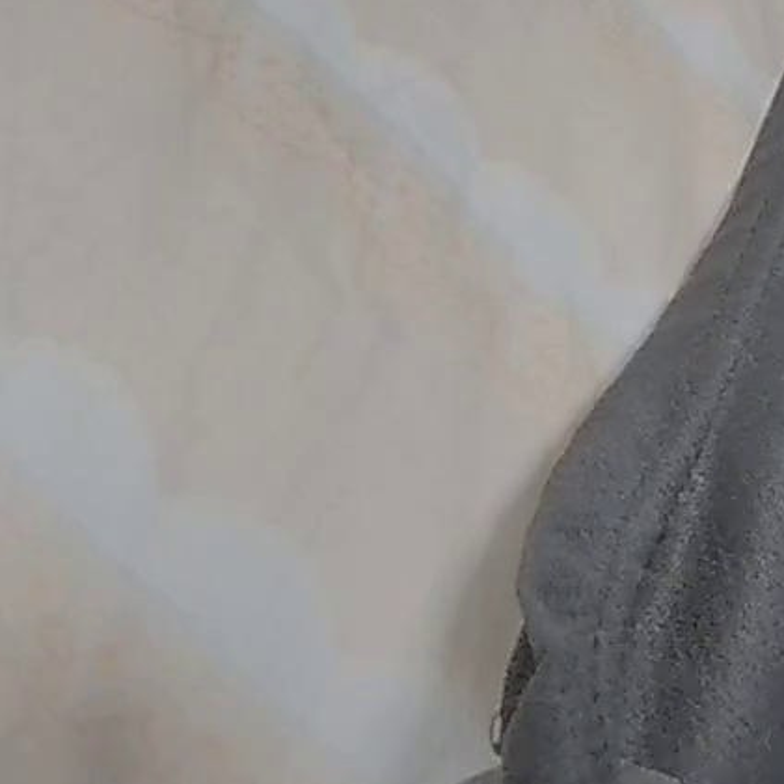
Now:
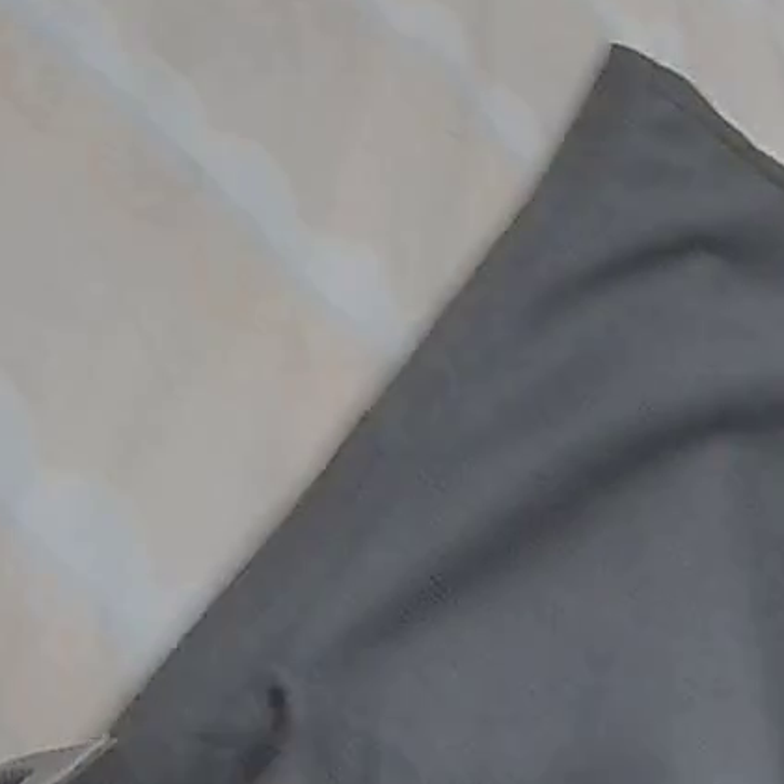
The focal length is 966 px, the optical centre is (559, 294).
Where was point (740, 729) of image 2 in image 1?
out of view
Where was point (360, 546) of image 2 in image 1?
[771, 262]
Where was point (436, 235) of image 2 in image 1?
[766, 16]
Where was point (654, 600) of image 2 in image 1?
out of view
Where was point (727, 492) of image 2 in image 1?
out of view
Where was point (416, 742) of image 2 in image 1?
out of view
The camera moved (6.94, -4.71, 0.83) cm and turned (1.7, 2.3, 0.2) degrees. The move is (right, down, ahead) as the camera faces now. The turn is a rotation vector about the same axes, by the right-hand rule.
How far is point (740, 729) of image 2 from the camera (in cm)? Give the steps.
In image 1: out of view, so can't triangulate
Depth by eye ≈ 19.0 cm
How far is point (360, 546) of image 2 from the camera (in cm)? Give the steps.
In image 1: (771, 262)
Lens distortion: small
Without the rotation = (771, 262) rotated by (-1.7, -2.3, -0.2) degrees = (731, 290)
Disparity in x = 731 - 360 = 371 px
Pixels from centre = 731 - 559 = 172 px
Depth = (focal length · move right - pixels from centre · move ahead) / disparity = (966 · 6.94 - 172 · 0.83) / 371 = (6704.04 - 142.76) / 371 = 6561.28 / 371 = 17.7 cm
